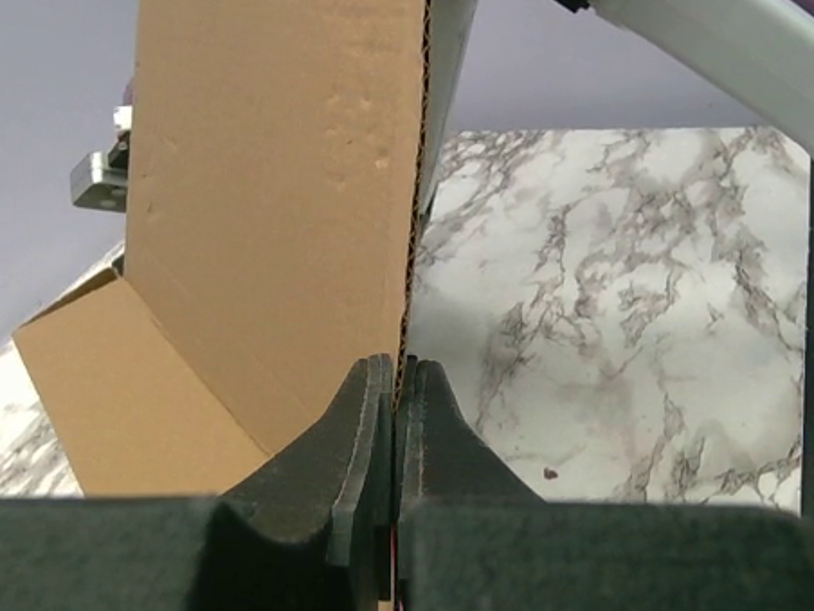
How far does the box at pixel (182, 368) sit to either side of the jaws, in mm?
100 mm to the left
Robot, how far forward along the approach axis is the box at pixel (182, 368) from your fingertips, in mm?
85 mm
